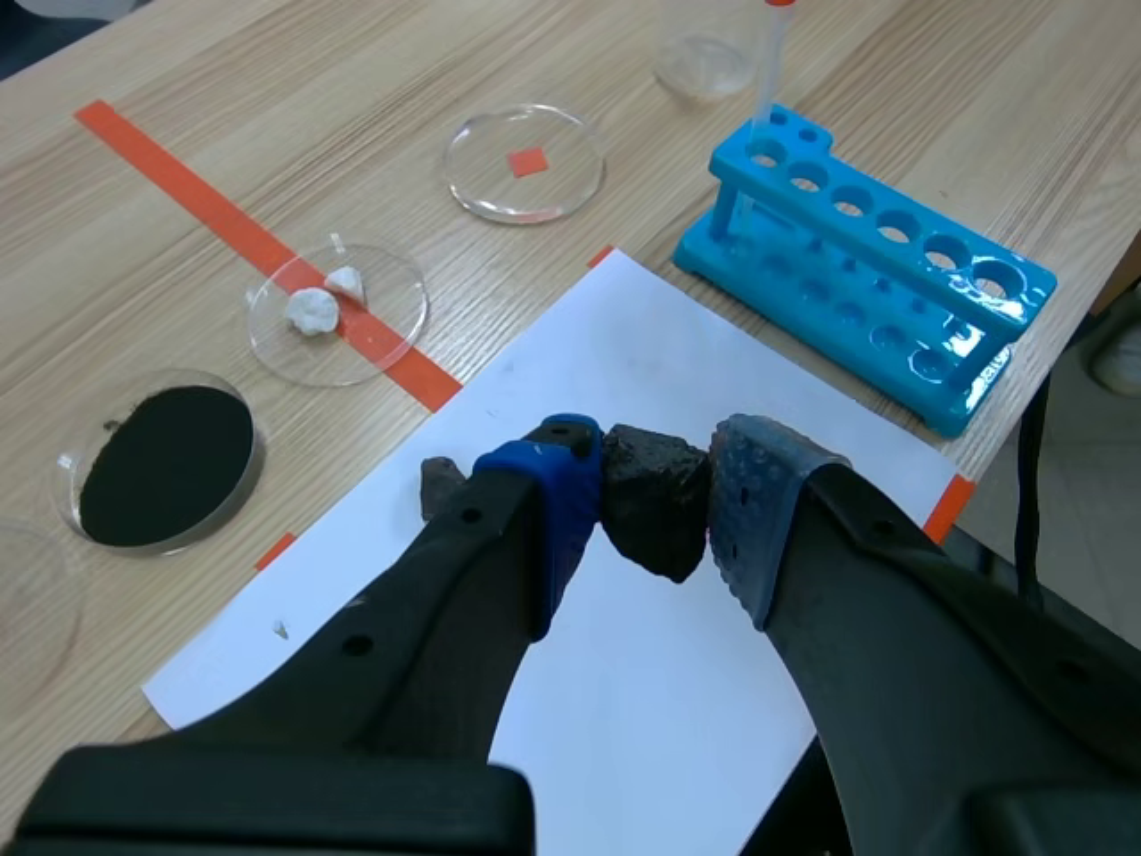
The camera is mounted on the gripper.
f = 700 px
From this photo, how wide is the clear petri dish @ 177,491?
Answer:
approximately 9.4 centimetres
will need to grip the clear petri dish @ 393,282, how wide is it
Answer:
approximately 9.2 centimetres
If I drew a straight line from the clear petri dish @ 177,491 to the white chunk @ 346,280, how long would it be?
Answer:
approximately 12.8 centimetres
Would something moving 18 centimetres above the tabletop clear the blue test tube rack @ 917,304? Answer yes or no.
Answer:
yes
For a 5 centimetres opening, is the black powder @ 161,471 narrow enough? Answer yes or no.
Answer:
no
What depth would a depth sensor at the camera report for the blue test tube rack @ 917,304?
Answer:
approximately 34.5 centimetres
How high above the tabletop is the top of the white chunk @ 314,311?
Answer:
approximately 1.5 centimetres
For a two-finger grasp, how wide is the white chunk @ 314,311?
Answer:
approximately 2.5 centimetres
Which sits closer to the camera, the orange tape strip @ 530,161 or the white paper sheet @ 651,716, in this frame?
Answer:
the white paper sheet
